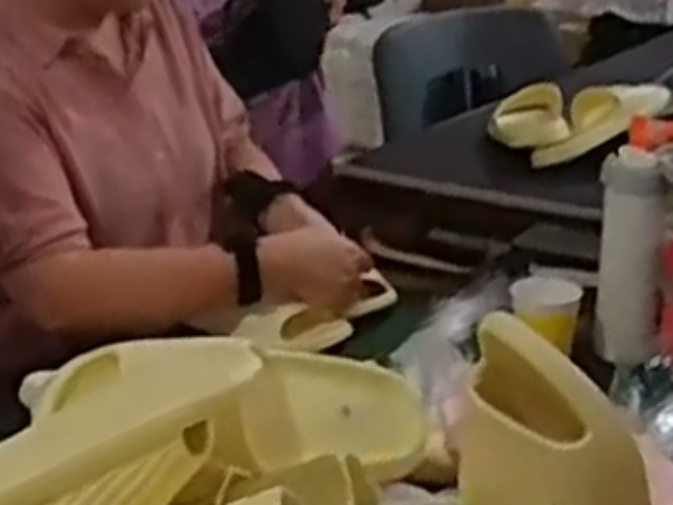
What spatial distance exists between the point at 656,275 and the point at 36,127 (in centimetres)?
69.0

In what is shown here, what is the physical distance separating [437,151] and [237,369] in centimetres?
163.8

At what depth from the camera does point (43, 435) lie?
2.312ft

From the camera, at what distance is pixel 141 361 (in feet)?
2.476

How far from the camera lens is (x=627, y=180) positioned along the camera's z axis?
124.2cm

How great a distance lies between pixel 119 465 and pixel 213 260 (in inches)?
25.91

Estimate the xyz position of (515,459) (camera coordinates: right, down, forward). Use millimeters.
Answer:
(96, 111, 644)

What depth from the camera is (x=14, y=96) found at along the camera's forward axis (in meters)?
1.308

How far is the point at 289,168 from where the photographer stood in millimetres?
2114

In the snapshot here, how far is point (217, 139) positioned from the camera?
5.297 feet

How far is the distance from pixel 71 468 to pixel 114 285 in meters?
0.647

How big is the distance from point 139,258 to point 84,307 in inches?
3.06

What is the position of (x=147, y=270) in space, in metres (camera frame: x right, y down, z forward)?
(-0.199, 0.019, 1.289)

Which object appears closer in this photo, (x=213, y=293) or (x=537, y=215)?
(x=213, y=293)

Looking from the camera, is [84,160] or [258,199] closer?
[84,160]

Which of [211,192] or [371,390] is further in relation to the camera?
[211,192]

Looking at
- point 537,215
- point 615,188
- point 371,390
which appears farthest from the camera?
point 537,215

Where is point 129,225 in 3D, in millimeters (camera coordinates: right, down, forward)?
(-242, -32, 1432)

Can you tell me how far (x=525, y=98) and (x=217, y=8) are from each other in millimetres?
506

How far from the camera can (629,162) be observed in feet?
4.053

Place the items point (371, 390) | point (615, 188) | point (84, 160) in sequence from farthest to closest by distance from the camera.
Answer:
point (84, 160), point (615, 188), point (371, 390)

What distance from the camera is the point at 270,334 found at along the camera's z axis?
130.7cm

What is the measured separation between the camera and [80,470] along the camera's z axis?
65.4 cm
